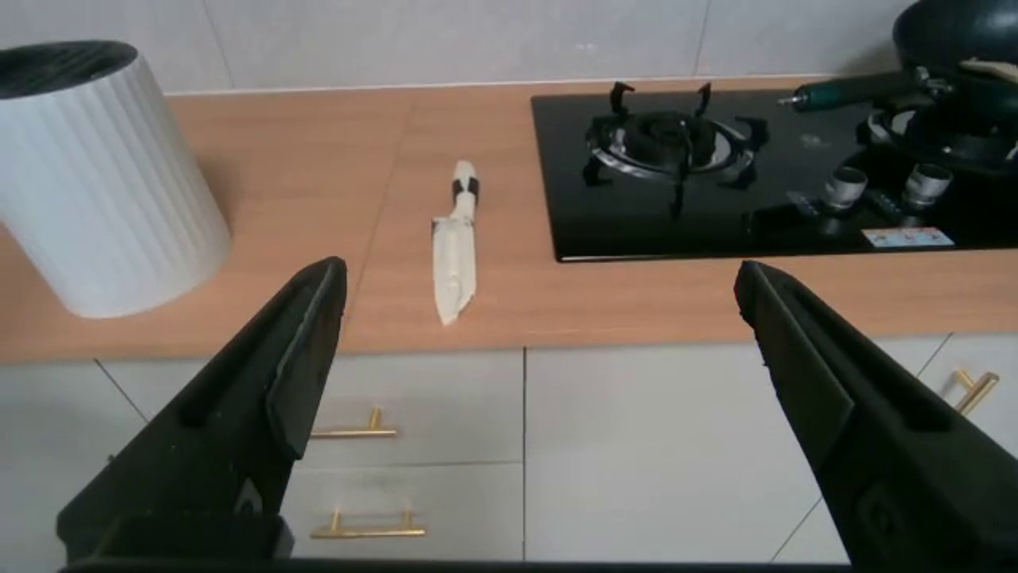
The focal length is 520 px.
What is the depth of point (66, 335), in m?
0.455
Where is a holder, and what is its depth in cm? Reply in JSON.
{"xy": [104, 182], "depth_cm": 39.6}
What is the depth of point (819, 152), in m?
0.652
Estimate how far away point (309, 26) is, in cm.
80.5
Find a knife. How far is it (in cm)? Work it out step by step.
Location: (457, 261)
Edge pixels: (432, 242), (474, 244)
Apparent size = sqrt((474 - 432)^2 + (244 - 242)^2) = 42 px
Real size: about 4.2 cm
Depth = focal length * real size / apparent size = 520 * 4.2 / 42 = 52.0 cm
